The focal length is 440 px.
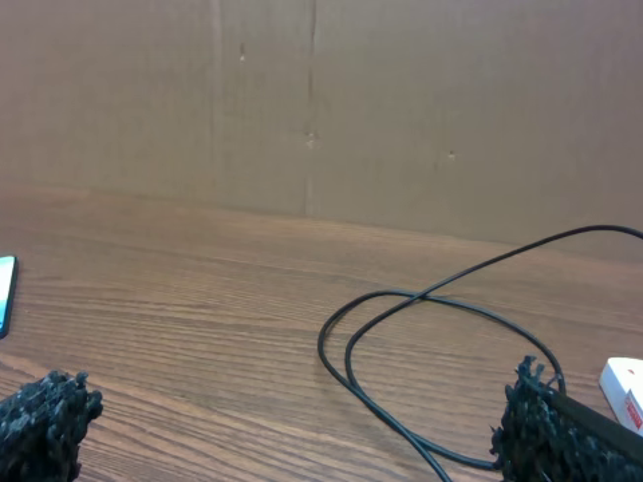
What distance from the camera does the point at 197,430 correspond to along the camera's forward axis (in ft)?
1.000

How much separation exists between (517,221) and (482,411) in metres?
0.332

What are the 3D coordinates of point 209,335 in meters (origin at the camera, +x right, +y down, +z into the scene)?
(-0.104, 0.088, 0.399)

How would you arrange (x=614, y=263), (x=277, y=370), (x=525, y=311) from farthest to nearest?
(x=614, y=263), (x=525, y=311), (x=277, y=370)

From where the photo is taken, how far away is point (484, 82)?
536 mm

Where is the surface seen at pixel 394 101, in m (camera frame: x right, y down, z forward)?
(0.094, -0.182, 0.569)

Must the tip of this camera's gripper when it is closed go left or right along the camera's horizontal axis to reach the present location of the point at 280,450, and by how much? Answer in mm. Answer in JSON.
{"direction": "left", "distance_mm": 23}

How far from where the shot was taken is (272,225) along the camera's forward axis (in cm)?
62.5

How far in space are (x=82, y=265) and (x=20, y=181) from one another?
39.0 cm

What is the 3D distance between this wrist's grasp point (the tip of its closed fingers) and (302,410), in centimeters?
25.0

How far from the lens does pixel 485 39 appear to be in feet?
1.698

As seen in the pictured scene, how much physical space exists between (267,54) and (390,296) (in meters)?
0.361

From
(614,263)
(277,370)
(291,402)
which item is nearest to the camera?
(291,402)

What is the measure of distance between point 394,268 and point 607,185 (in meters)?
0.286

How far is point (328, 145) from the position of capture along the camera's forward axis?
0.611 metres

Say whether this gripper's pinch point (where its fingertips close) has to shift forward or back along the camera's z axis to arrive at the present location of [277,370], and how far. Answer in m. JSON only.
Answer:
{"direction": "forward", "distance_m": 0.268}

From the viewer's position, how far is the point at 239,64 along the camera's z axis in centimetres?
59.4

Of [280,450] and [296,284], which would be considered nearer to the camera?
[280,450]

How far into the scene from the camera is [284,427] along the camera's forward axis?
31.2cm

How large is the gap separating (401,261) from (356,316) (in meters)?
0.134

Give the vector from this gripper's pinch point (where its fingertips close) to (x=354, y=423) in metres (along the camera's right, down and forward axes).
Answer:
(0.029, 0.099, 0.224)

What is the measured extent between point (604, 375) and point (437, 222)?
299 millimetres

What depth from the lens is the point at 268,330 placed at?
41.0 centimetres

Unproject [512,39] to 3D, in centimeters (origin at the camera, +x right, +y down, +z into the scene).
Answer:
(22.1, -23.4, 51.1)

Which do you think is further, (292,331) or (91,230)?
(91,230)

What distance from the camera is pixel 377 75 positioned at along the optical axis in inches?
22.08
